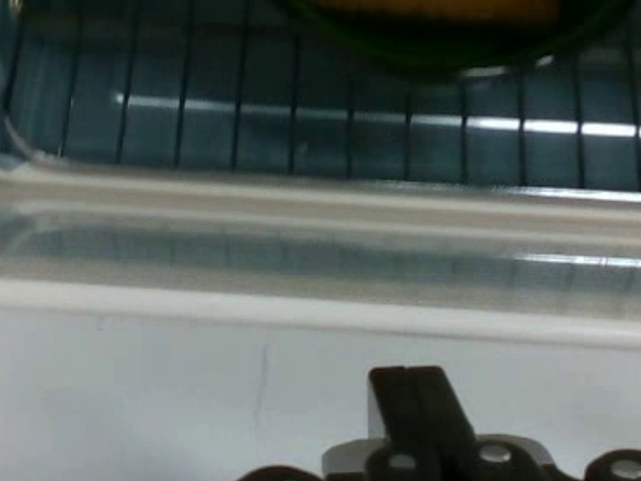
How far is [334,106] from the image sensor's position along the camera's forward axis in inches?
15.33

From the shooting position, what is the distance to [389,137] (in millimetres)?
393

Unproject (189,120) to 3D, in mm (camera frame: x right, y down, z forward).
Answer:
(-48, -44, 381)

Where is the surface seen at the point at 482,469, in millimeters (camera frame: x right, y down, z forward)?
(22, 31, 144)

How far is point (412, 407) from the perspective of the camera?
16.6 centimetres

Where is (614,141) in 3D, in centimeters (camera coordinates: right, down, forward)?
(10.7, -3.6, 39.6)

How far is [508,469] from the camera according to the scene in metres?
0.143

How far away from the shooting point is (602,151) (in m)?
0.395

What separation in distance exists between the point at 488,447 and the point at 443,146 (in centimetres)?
25.3

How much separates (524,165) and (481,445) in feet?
0.842

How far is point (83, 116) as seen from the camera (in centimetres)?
37.2

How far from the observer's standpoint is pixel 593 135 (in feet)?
1.299

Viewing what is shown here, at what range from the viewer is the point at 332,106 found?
0.389 m

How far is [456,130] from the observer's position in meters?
0.395
